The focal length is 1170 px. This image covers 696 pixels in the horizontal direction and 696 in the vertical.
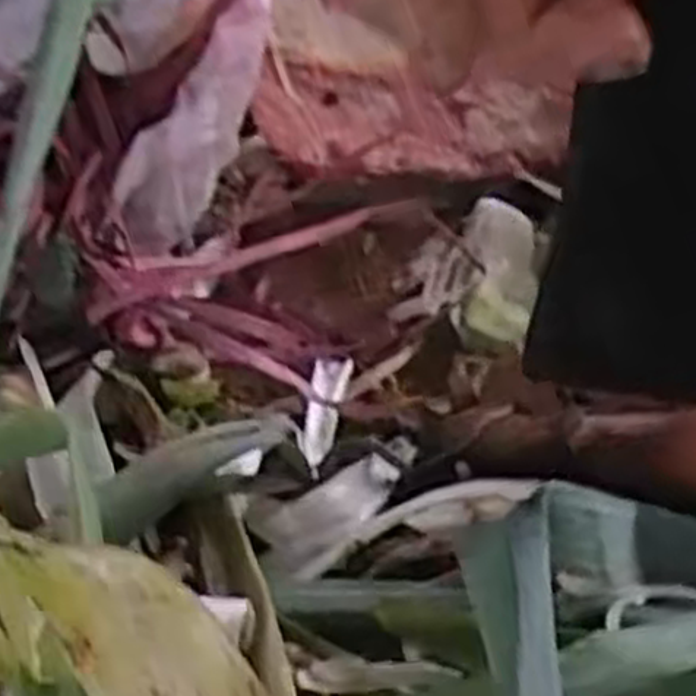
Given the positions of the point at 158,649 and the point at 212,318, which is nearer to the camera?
the point at 158,649

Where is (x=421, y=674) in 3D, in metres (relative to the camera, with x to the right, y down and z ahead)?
(0.031, 0.135, 0.478)

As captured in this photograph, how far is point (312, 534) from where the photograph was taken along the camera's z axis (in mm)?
570

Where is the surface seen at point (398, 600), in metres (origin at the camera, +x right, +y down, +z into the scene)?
(0.022, 0.112, 0.515)

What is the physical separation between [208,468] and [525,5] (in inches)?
15.19

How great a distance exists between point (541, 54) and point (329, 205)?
638mm

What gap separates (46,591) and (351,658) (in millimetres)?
153

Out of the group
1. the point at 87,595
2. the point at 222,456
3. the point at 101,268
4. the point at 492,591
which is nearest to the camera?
the point at 87,595

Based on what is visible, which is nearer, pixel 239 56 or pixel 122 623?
pixel 122 623

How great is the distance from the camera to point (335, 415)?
0.662m

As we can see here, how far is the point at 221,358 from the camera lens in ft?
2.284

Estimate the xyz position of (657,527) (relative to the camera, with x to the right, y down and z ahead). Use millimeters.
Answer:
(138, 80, 524)

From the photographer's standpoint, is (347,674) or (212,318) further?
(212,318)

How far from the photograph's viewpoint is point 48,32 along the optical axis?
683 millimetres

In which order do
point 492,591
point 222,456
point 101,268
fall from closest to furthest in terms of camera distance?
point 492,591, point 222,456, point 101,268

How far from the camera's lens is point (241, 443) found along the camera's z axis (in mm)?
571

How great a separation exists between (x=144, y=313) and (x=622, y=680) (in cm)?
35.8

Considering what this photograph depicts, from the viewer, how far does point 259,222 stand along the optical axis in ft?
2.644

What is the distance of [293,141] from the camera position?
0.882 meters

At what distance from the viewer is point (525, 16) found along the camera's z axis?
209 millimetres

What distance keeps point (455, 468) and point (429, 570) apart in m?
0.052

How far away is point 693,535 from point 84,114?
46.6 centimetres

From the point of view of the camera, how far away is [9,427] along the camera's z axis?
53.1 centimetres
